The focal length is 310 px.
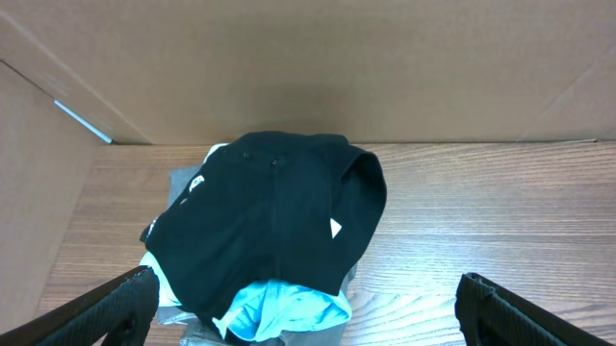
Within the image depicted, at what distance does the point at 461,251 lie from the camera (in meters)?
0.47

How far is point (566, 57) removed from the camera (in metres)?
0.37

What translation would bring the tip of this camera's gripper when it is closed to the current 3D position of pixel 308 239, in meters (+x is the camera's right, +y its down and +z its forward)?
(0.001, 0.029, 0.204)

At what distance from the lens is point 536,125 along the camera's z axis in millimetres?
494

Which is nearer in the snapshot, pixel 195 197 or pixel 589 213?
pixel 195 197

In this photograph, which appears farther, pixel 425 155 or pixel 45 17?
pixel 425 155

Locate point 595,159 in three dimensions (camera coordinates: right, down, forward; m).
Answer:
(0.472, -0.025, 0.510)

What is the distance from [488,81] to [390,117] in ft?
0.46

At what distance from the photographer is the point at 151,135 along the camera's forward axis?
0.58 metres

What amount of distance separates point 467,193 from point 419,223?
0.10m

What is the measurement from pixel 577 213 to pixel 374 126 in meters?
0.34

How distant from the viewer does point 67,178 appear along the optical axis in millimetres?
553

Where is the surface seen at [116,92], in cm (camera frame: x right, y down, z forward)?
(-28.5, -12.1, 46.1)

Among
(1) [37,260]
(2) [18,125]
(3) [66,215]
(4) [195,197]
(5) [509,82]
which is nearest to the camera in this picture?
(4) [195,197]

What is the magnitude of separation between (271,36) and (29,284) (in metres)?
0.54

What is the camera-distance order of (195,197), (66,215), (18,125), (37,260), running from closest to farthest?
(195,197) → (18,125) → (37,260) → (66,215)

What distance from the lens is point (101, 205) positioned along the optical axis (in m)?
0.57

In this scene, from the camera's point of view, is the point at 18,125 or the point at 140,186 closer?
the point at 18,125

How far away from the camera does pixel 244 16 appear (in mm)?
329

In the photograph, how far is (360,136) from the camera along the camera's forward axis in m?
0.55

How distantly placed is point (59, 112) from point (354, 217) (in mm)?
529

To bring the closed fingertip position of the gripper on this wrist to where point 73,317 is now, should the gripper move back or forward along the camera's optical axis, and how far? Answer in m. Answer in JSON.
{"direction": "back", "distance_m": 0.033}

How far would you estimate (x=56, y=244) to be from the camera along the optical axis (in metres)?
0.53

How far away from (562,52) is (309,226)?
36.0cm

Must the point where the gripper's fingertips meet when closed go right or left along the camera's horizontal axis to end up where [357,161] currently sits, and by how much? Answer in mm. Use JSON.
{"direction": "right", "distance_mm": 53}

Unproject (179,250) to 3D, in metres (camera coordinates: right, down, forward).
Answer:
(-0.121, 0.071, 0.291)

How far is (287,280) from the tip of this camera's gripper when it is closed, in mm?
214
